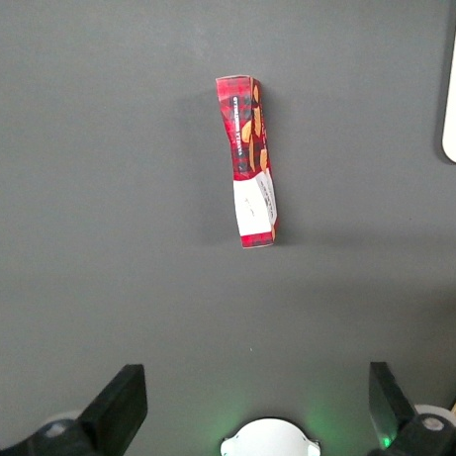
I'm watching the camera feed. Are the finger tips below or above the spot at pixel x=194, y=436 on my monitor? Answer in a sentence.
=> In the shot, the finger tips are above the spot at pixel x=194, y=436.
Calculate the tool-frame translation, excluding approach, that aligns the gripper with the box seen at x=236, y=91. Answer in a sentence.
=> You'd move 1.6 inches to the left and 7.1 inches up.
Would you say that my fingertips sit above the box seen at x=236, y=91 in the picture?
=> No.
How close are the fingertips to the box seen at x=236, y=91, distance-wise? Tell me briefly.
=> 14.6 inches in a straight line.
